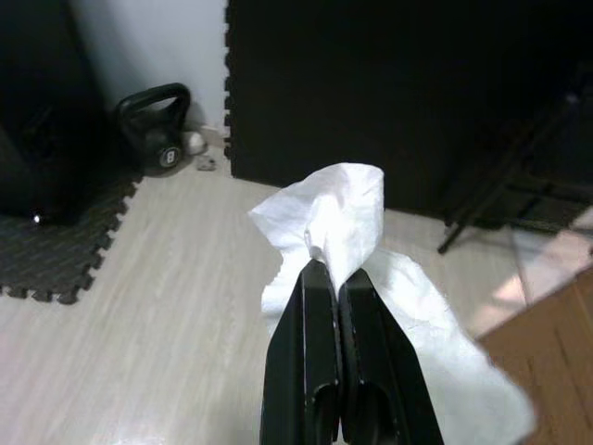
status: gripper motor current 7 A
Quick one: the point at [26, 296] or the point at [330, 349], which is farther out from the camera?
the point at [26, 296]

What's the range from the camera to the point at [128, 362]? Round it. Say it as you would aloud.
thirty-one inches

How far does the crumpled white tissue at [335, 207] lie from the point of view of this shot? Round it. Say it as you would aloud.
four inches

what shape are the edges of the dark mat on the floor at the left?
they're jagged with interlocking tabs, like puzzle pieces.

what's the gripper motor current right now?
the gripper motor current is 7 A.

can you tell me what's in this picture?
a black gripper is holding a crumpled white tissue above a pale floor, with a kettlebell and black foam mats in the background.

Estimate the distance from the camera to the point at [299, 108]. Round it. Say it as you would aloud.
thirty-three inches

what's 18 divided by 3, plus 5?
it's 11

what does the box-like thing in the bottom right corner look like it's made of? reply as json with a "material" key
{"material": "cardboard"}

